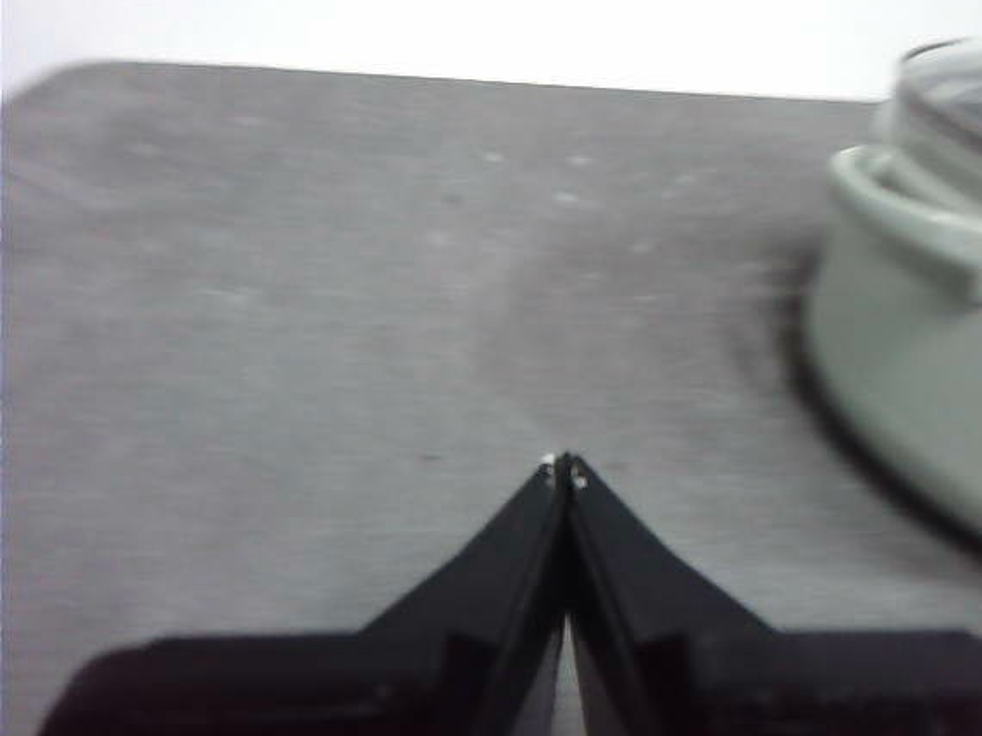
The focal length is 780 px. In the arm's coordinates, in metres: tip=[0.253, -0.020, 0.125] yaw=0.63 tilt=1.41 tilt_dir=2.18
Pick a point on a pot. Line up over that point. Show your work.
Pot: pixel (963, 378)
Going straight down, the gripper lands: below the picture
Offset right in the picture: about 0.138 m
Offset up in the picture: about 0.117 m
Picture right, in the arm's axes = (cos(yaw), sin(yaw)) = (cos(0.63), sin(0.63)) = (0.808, 0.589)
Picture up, in the arm's axes = (-sin(yaw), cos(yaw)) = (-0.589, 0.808)
Move = offset right * picture right + offset up * picture up = 0.138 * (0.808, 0.589) + 0.117 * (-0.589, 0.808) = (0.043, 0.176) m
New position = tip + move = (0.253, -0.020) + (0.043, 0.176) = (0.296, 0.156) m
Distance to move = sqrt(0.043^2 + 0.176^2) = 0.181 m
Lined up before moving (within 0.02 m)? 0.181 >= 0.02, so no
